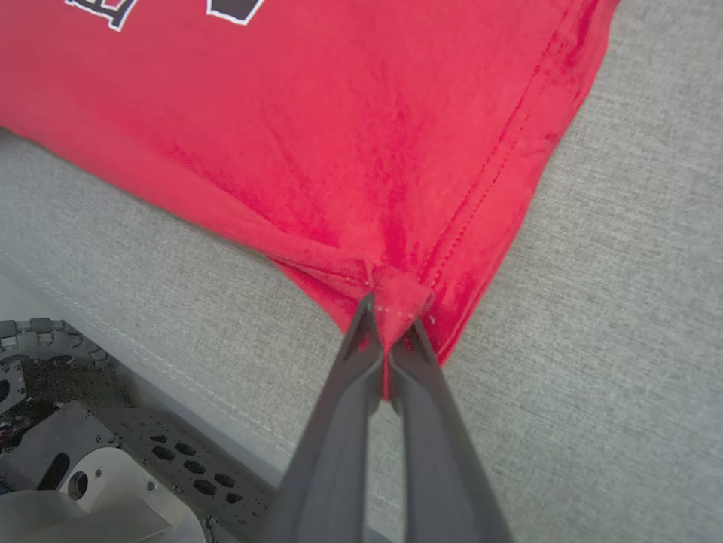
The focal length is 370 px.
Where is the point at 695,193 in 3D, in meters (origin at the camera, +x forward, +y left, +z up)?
(0.116, -0.110, 0.026)

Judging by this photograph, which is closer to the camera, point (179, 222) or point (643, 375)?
point (643, 375)

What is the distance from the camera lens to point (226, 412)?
0.512 feet

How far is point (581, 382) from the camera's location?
116 millimetres

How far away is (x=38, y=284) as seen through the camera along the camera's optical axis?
0.20m

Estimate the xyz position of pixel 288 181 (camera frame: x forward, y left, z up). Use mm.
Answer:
(157, 31, 38)

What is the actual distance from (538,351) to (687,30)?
133 millimetres

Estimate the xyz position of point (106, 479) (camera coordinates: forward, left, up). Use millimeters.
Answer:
(364, 255, -207)

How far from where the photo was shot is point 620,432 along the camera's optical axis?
111 millimetres

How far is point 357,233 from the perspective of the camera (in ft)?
0.47

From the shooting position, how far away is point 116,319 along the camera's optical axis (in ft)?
0.60

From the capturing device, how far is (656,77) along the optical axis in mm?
127

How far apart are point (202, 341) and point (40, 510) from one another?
0.870 feet

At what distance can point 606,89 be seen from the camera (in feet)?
0.43

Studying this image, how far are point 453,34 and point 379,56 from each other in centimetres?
3.1

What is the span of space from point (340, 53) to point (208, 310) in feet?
0.41

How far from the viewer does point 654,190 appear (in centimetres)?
12.0

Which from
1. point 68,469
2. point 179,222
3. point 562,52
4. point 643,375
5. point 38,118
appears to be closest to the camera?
point 643,375

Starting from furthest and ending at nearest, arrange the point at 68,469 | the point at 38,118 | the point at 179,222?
the point at 68,469, the point at 38,118, the point at 179,222

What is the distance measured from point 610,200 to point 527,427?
3.20 inches

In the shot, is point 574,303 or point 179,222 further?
point 179,222

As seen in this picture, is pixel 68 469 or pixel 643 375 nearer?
pixel 643 375

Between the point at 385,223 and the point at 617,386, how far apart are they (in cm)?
9.5
